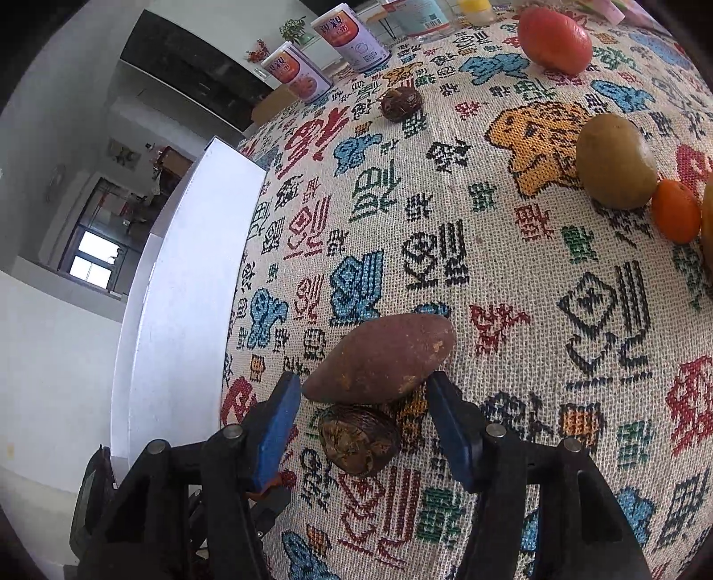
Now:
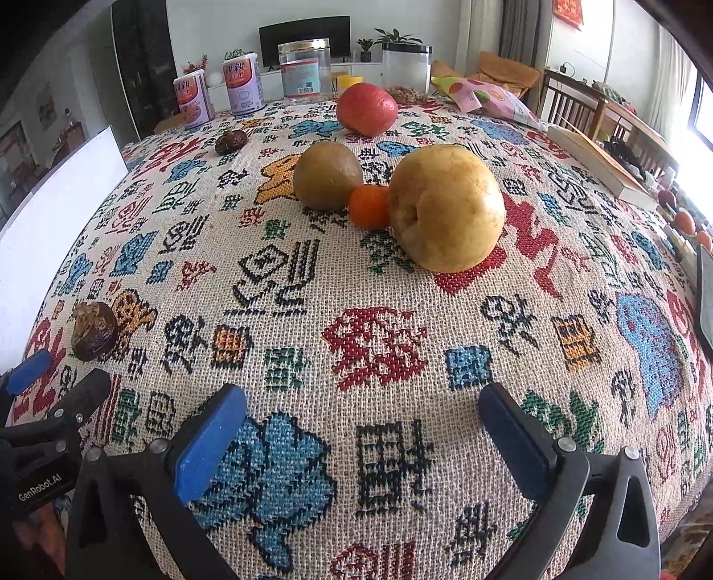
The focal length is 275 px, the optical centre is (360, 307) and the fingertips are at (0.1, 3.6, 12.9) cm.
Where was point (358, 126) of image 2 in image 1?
[561, 64]
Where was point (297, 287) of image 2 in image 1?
[637, 339]
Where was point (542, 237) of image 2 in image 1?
out of view
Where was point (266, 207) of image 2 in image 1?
[543, 203]
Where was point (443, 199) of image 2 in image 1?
out of view
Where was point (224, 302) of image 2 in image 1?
[561, 371]
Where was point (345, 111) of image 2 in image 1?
[536, 45]
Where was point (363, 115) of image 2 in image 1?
[564, 49]
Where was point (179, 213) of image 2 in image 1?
[402, 218]
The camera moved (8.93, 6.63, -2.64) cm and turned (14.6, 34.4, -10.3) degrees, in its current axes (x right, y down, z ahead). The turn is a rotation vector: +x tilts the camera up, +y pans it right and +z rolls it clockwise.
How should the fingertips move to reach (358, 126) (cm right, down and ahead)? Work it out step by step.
Match in image 1: (561, 64)
Lens distortion: too large to triangulate
Depth by eye: about 24.4 cm
Right of the camera: about -0.2 cm
Down from the camera: about -18.9 cm
Offset = (right, down, depth) - fingertips = (-0.2, -18.9, 24.4) - (0.1, 3.6, 12.9) = (-0.3, -22.5, 11.5) cm
Between the fingers? no
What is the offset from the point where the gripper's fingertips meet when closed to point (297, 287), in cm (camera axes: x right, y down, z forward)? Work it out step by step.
Match in image 1: (637, 339)
Lens distortion: too large to triangulate
Depth by eye: about 14.4 cm
Right of the camera = (x - centre x) * depth / focal length = (297 - 360) * 14.4 / 275 = -3.3 cm
Down from the camera = (y - centre y) * depth / focal length = (287 - 307) * 14.4 / 275 = -1.0 cm
Offset = (right, down, depth) - fingertips = (-3.3, -1.0, 14.4) - (0.1, 3.6, 12.9) = (-3.4, -4.6, 1.5) cm
Between the fingers? no
